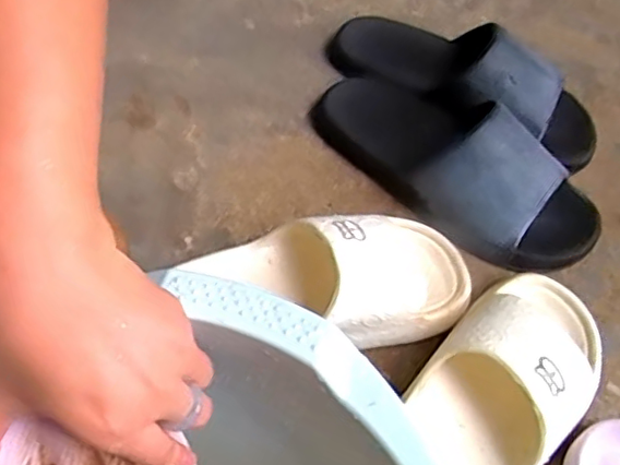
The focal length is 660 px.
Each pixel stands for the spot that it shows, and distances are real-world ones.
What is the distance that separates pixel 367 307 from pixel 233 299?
13.9 centimetres

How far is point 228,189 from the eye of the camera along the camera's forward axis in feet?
1.86

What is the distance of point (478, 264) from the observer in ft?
1.79

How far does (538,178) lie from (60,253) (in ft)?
1.24

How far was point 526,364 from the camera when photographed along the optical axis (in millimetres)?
423

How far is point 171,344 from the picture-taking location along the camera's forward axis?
301mm

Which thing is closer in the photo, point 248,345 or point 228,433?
point 248,345

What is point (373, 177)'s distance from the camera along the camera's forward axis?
0.58m

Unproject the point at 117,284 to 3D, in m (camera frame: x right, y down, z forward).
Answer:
(-0.086, 0.023, 0.294)

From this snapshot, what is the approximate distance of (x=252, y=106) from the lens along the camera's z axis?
2.015 feet

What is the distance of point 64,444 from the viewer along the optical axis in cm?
33.9

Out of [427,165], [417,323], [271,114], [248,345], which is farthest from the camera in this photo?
[271,114]

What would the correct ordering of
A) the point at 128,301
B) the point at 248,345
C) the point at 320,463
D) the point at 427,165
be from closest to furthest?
the point at 128,301 < the point at 248,345 < the point at 320,463 < the point at 427,165

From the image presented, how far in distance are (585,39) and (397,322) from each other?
0.43 metres

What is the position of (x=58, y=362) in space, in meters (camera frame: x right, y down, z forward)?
(-0.106, 0.055, 0.278)

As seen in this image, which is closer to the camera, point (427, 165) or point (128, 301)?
point (128, 301)

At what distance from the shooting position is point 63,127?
0.28 meters

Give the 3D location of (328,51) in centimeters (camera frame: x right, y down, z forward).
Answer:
(1.8, -18.3, 66.1)

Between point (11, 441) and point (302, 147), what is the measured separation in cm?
35.9

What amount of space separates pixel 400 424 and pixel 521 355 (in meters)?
0.14

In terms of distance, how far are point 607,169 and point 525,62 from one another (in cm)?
12.6

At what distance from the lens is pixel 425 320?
483 mm

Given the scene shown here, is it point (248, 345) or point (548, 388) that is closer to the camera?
point (248, 345)
